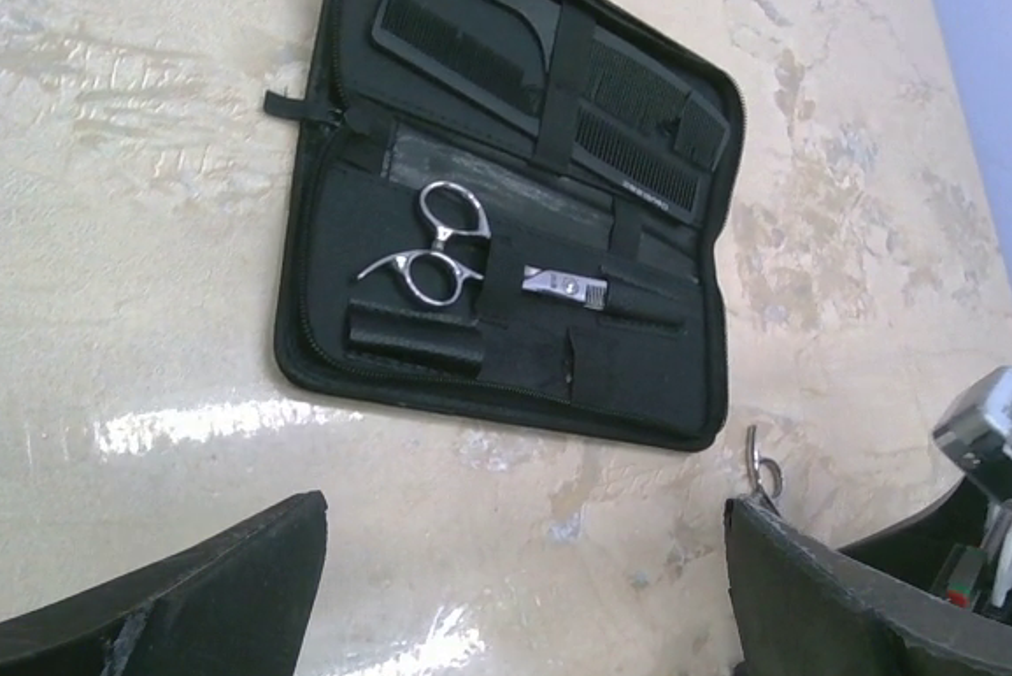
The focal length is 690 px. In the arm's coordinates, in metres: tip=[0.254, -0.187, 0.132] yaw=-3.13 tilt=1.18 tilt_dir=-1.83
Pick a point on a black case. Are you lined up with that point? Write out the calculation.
Black case: at (504, 85)
Going straight down, the gripper lands at: (348, 539)
Error right in the image ≈ 0.045 m
Error up in the image ≈ 0.196 m
Image right, in the arm's axes = (cos(yaw), sin(yaw)) = (cos(-3.13), sin(-3.13)) = (-1.000, -0.012)
Image up, in the arm's axes = (-sin(yaw), cos(yaw)) = (0.012, -1.000)
Move = error right × image right + error up × image up = 0.045 × (-1.000, -0.012) + 0.196 × (0.012, -1.000) = (-0.043, -0.197) m
Target = tip + move = (0.254, -0.187) + (-0.043, -0.197) = (0.211, -0.384) m
Length of the move = √((-0.043)² + (-0.197)²) = 0.202 m
Lined up (within 0.02 m)? 0.202 ≥ 0.02, so no
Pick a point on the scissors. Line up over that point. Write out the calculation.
Scissors: at (555, 283)
Going straight down, the gripper lands at: (348, 539)
Error right in the image ≈ 0.077 m
Error up in the image ≈ 0.112 m
Image right, in the arm's axes = (cos(yaw), sin(yaw)) = (cos(-3.13), sin(-3.13)) = (-1.000, -0.012)
Image up, in the arm's axes = (-sin(yaw), cos(yaw)) = (0.012, -1.000)
Move = error right × image right + error up × image up = 0.077 × (-1.000, -0.012) + 0.112 × (0.012, -1.000) = (-0.076, -0.113) m
Target = tip + move = (0.254, -0.187) + (-0.076, -0.113) = (0.178, -0.300) m
Length of the move = √((-0.076)² + (-0.113)²) = 0.136 m
Lined up before the move (within 0.02 m)? 0.136 ≥ 0.02, so no
